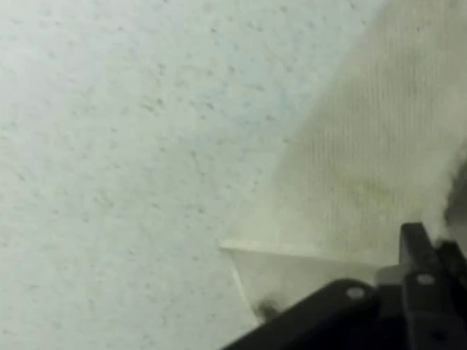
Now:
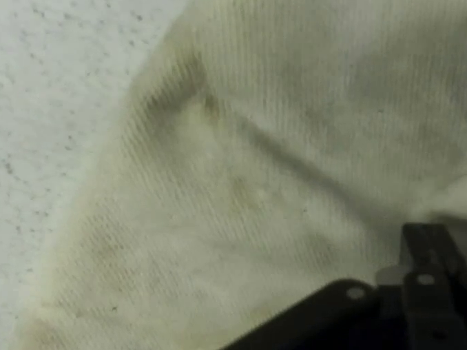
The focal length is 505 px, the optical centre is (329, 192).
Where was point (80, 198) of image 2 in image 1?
hidden
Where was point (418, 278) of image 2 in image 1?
on the gripper
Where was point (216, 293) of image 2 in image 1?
out of view
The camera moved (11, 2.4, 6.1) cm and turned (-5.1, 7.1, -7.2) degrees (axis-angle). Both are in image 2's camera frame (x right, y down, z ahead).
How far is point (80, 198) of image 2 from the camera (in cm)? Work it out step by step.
In image 1: hidden, so can't triangulate
Depth by eye ≈ 19.7 cm
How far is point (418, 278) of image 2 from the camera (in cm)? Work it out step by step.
In image 1: it moves with the camera, so can't triangulate
Depth by eye ≈ 12.8 cm
